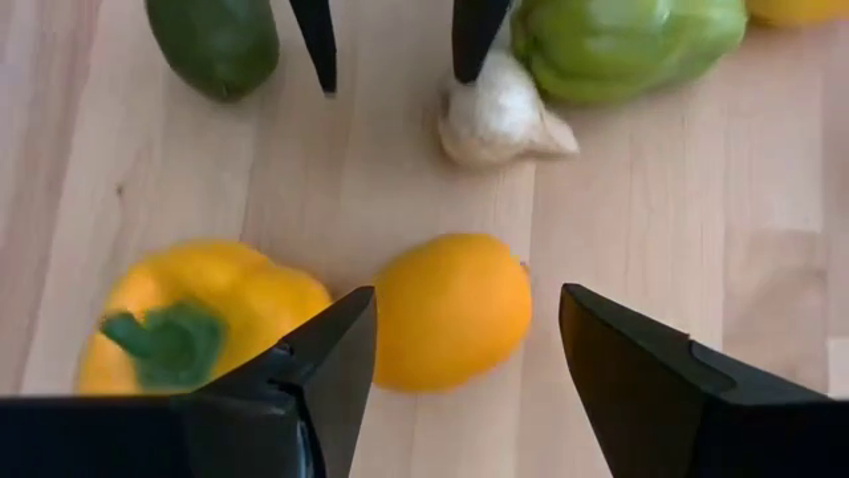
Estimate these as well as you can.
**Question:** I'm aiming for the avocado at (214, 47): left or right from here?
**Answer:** Left.

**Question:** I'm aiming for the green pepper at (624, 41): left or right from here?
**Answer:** Right.

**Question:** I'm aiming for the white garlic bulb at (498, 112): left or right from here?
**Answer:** Right.

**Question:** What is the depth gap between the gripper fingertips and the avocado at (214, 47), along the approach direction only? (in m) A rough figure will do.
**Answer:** Roughly 0.10 meters.

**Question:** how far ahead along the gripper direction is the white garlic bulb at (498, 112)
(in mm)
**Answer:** Roughly 86 millimeters.

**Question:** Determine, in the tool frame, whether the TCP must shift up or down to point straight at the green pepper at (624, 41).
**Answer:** Up.

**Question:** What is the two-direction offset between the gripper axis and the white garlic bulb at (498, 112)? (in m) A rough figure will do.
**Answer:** Right 0.02 meters, then up 0.04 meters.

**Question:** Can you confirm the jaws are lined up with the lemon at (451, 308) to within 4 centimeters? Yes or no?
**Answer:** Yes.

